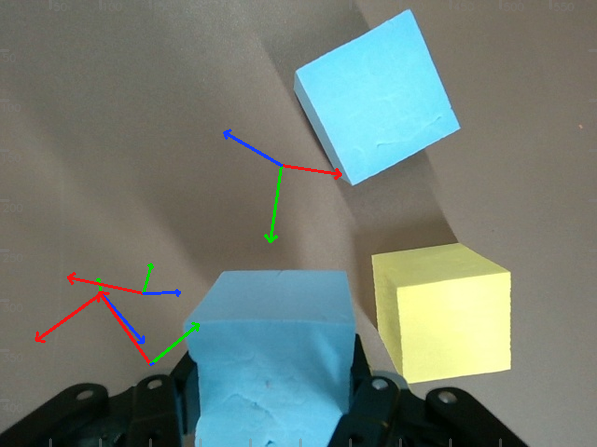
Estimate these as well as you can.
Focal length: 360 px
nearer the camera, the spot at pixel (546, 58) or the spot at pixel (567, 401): the spot at pixel (546, 58)
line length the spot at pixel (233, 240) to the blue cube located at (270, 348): 5.0 in
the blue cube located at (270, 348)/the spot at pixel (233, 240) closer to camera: the blue cube located at (270, 348)
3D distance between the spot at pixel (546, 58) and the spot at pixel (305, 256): 7.8 in
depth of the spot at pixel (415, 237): 9.8 in
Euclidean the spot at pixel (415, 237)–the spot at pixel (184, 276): 6.3 in
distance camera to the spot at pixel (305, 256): 9.8 in
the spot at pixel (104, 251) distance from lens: 9.6 in
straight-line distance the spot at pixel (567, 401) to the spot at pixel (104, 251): 14.3 in
